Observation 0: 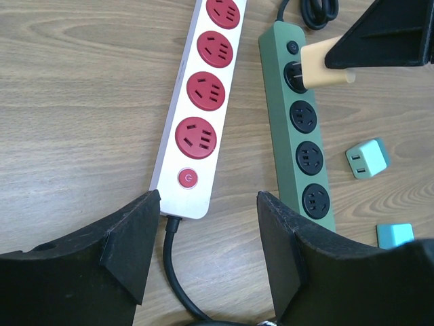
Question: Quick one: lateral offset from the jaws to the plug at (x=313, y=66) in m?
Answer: right by 0.097 m

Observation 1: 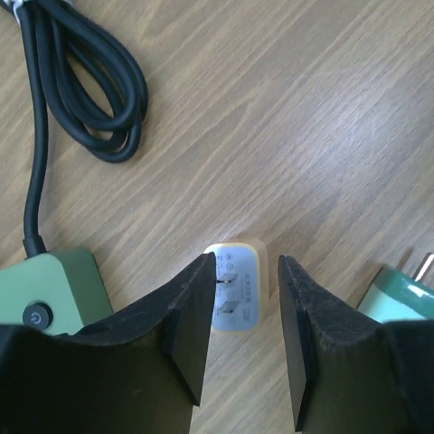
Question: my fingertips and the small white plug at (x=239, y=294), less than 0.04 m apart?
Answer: yes

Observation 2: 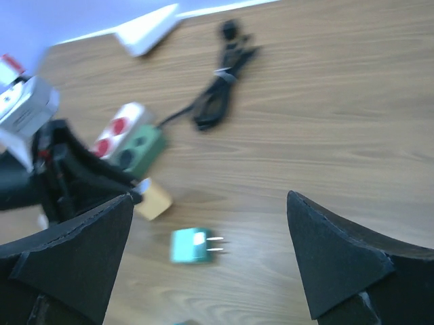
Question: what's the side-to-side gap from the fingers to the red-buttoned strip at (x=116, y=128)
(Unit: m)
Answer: left by 0.167 m

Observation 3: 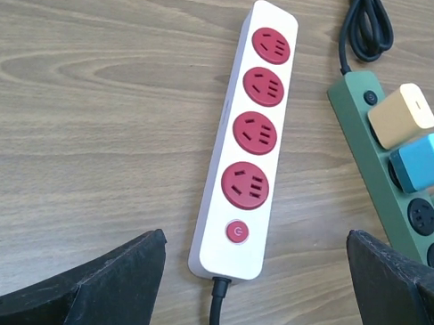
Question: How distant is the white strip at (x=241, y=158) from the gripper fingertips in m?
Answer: 0.118 m

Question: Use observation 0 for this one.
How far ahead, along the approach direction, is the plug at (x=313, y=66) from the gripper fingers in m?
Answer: 0.151 m

